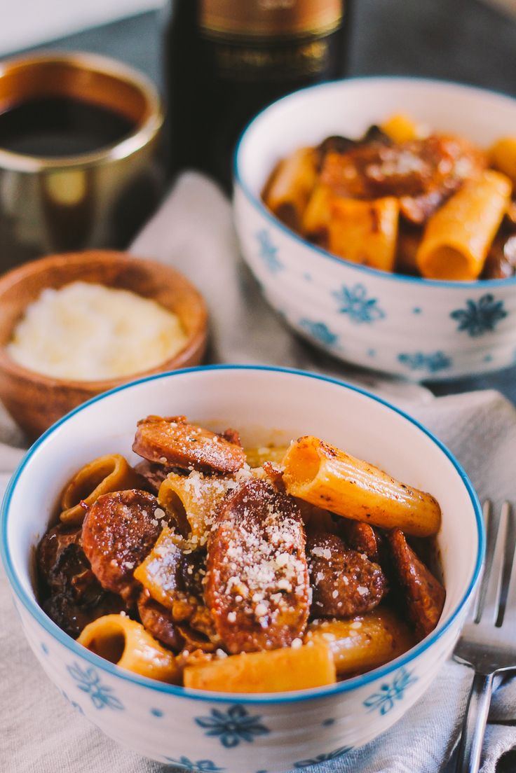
The camera is separated from the grated parmesan cheese @ (94, 334) by 52.3 cm.
The distance from the spot at pixel (446, 166) to the browned sausage slice @ (258, 569) is 23.7 cm.
Looking through the camera, the browned sausage slice @ (258, 569) is about 36.8 cm away.
Checking the spot at pixel (469, 190) against the pasta tube @ (356, 489), the farther from the camera turns out to be the spot at pixel (469, 190).
Along the camera's viewing axis, the spot at pixel (110, 301) is 53.9 cm out.
Judging by eye, the spot at pixel (216, 605) is 35.9 cm from the camera.
The camera depth at the spot at pixel (446, 166) is 54.2 cm.
The Euclidean distance from the grated parmesan cheese @ (94, 334) to the pasta tube @ (356, 489) measures 17.4 cm.
